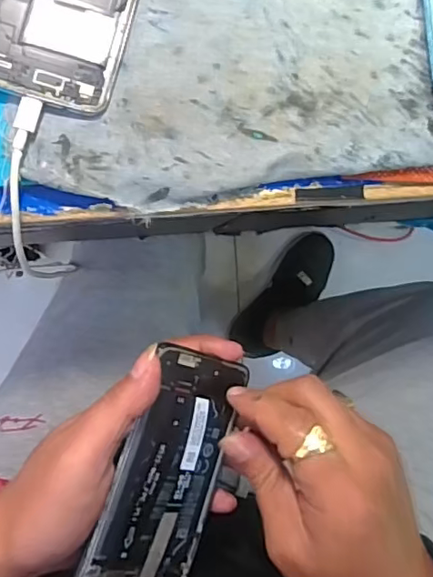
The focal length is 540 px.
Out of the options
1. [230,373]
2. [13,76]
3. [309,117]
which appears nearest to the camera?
[13,76]

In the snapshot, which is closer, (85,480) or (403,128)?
(85,480)

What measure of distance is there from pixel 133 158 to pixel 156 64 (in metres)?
0.054

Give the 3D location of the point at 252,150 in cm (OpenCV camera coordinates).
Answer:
(1.9, -7.5, 28.2)

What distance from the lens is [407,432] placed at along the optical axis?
546mm

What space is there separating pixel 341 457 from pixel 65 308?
31.9cm

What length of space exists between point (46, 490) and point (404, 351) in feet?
1.325

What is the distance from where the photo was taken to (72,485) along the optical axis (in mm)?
264

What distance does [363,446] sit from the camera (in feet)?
0.955

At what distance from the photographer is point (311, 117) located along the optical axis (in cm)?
28.7

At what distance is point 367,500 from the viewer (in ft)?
0.903

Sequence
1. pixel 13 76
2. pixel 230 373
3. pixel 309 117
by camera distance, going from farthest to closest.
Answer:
pixel 230 373
pixel 309 117
pixel 13 76

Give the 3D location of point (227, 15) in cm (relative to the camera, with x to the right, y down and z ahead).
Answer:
(0.6, -15.2, 27.8)

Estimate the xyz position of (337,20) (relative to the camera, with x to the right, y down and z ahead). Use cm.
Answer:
(6.9, -15.2, 28.6)

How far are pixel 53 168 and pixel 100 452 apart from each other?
0.141m

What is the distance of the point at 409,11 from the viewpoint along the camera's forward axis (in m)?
0.290

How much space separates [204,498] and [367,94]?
250 mm

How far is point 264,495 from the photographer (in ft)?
1.005

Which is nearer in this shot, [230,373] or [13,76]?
[13,76]

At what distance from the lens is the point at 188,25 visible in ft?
0.902

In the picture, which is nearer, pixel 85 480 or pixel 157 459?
pixel 85 480

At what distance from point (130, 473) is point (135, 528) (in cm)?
2.9

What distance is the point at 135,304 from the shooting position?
0.519m
